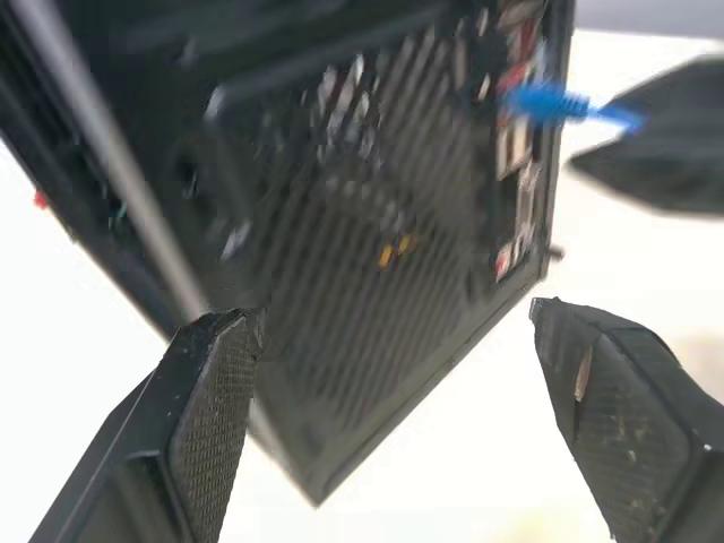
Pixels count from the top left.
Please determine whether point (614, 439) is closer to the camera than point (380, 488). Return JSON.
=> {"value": true}
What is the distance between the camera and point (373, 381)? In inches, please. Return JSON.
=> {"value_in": 7.5}
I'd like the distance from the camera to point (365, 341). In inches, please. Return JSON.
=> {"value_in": 6.9}
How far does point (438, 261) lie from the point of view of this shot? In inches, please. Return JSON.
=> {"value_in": 7.5}
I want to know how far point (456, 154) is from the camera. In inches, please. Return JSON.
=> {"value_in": 6.7}
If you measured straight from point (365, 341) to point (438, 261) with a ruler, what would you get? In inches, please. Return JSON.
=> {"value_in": 1.9}
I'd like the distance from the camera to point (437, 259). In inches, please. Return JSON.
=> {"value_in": 7.5}
